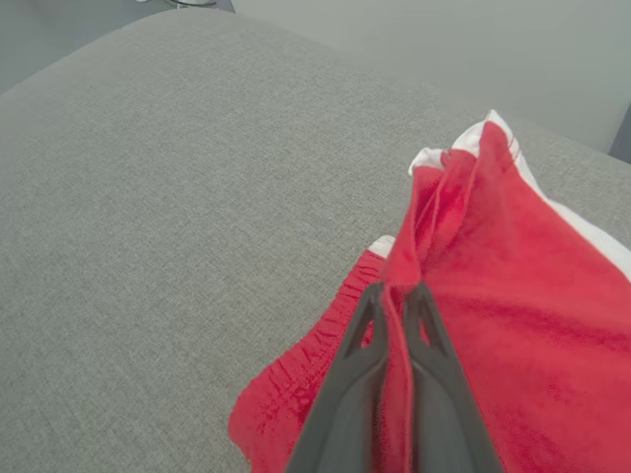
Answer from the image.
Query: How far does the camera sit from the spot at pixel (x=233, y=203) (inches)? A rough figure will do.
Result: 11
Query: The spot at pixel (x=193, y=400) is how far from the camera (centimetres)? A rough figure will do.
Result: 21
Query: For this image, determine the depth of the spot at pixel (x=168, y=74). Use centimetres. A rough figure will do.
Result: 42
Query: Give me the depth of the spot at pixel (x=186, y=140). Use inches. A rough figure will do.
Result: 14
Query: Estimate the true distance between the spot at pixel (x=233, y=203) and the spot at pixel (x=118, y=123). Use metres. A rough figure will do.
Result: 0.16
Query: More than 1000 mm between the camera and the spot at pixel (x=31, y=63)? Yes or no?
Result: yes
